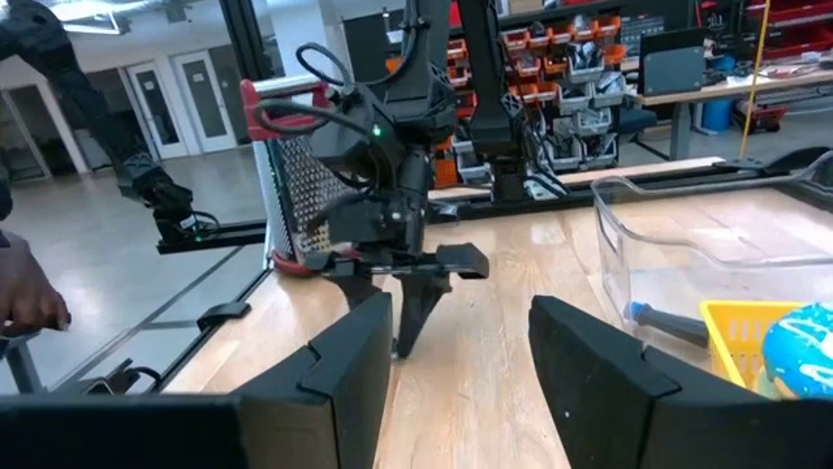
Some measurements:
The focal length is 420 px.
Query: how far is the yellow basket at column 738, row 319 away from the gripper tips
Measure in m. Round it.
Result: Estimated at 0.27 meters.
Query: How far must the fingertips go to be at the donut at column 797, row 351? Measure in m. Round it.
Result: Something like 0.23 meters.
